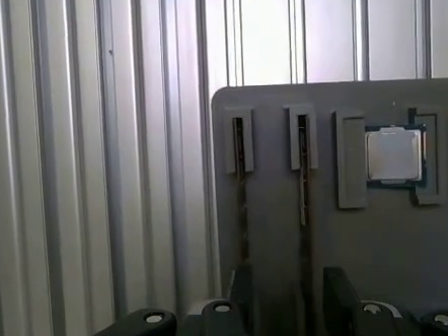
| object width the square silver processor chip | 3cm |
